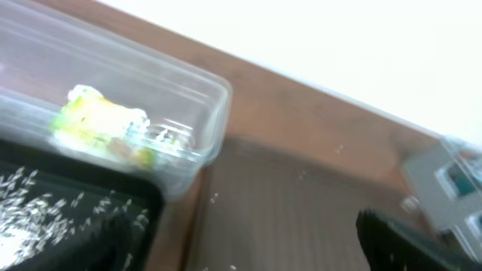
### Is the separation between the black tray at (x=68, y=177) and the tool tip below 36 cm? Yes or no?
Yes

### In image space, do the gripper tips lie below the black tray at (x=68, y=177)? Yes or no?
Yes

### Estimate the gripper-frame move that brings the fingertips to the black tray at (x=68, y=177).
Left 18.3 cm, down 7.9 cm and forward 13.8 cm

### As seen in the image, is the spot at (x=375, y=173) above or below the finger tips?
Above

